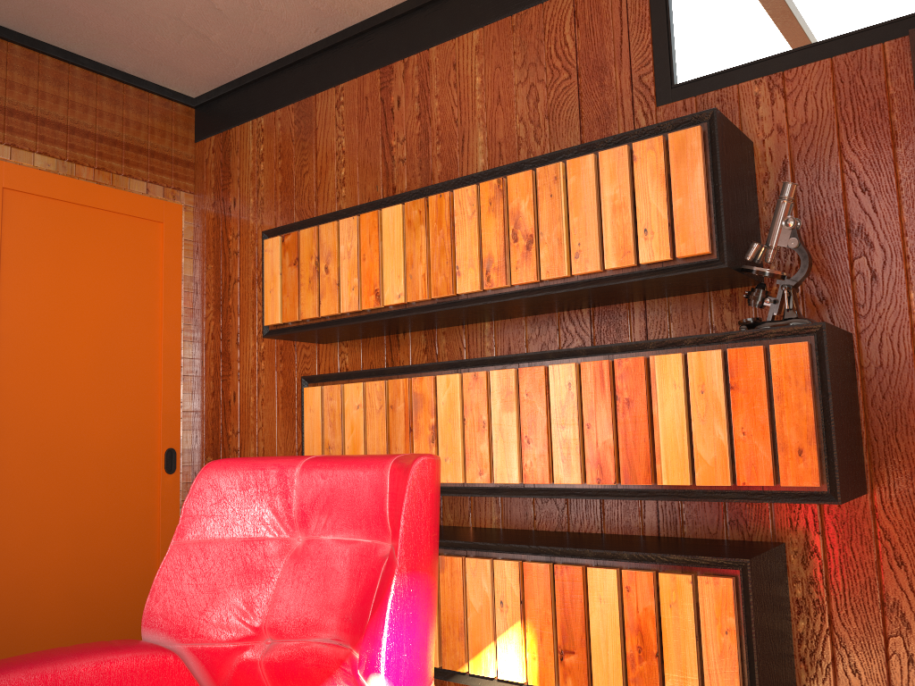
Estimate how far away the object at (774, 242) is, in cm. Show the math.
Endpoints: (784, 182), (778, 326)
Real size ≈ 34.5 cm
Size in the image = √((784 − 778)² + (326 − 182)²) = 144 px
Focal length ≈ 790 px
Distance from the camera = focal length × real size / size in the image = 790 × 34.5 / 144 = 189.3 cm
